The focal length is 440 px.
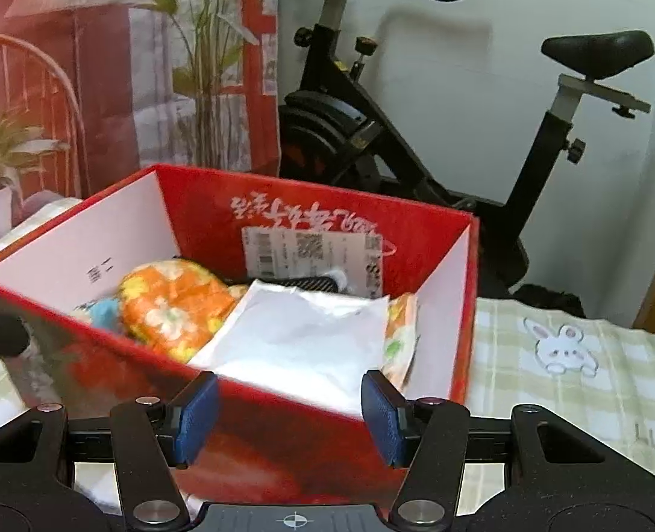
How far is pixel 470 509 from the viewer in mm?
257

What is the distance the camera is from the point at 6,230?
581 millimetres

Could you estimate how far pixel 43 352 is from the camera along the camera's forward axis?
229 mm

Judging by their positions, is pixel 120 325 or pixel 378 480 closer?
pixel 378 480

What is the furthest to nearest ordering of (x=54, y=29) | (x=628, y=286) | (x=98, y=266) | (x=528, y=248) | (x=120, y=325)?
(x=528, y=248), (x=628, y=286), (x=54, y=29), (x=98, y=266), (x=120, y=325)

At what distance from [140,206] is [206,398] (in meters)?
0.333

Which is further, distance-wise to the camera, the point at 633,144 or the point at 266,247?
the point at 633,144

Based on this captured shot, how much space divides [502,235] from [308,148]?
540mm

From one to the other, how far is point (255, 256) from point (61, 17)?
0.526 metres

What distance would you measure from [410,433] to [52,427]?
0.076 metres

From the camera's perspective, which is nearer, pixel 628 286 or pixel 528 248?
pixel 628 286

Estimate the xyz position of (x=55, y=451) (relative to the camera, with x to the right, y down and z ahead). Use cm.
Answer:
(-4.7, 3.2, 6.3)

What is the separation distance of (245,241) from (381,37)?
1.074 meters

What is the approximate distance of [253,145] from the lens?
1.019 metres

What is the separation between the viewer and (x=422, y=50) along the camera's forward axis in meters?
1.175

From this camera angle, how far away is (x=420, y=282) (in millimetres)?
382

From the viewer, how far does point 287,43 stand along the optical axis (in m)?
1.122

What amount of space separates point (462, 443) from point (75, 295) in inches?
13.22

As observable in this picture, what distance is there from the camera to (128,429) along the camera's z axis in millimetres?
80

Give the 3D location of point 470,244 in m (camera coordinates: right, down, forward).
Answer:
(0.103, -0.016, 0.313)

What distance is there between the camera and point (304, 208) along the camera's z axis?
0.387 m

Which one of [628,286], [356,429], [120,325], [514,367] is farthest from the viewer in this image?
[628,286]

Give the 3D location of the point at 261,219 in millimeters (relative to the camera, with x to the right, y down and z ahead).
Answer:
(-60, -42, 404)
